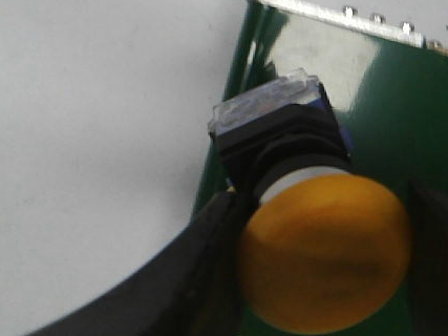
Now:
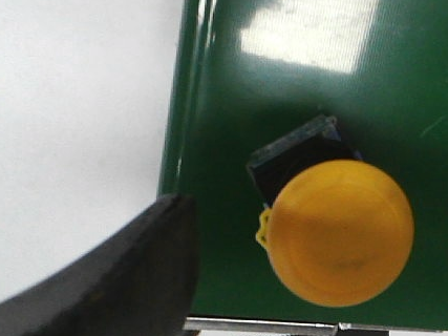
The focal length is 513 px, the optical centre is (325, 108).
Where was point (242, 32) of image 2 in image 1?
hidden
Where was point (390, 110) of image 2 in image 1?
[397, 174]
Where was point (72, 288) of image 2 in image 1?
on the gripper
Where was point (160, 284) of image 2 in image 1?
on the gripper
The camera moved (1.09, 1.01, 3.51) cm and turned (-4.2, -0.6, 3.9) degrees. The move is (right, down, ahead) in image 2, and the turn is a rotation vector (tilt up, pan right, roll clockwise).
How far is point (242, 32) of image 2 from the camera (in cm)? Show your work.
In image 1: hidden, so can't triangulate
Depth by eye ≈ 18.8 cm
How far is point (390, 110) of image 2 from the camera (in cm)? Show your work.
In image 1: (397, 174)
Lens distortion: small
Without the rotation = (397, 174) rotated by (4.2, 0.6, -3.9) degrees = (405, 131)
Parallax in y = 131 - 110 = 21 px
Pixels from centre = 131 - 108 = 23 px
Depth = (focal length × move down - pixels from centre × move ahead) / parallax = (513 × 1.01 - 23 × 3.51) / 21 = (518.13 - 80.73) / 21 = 437.4 / 21 = 20.8 cm
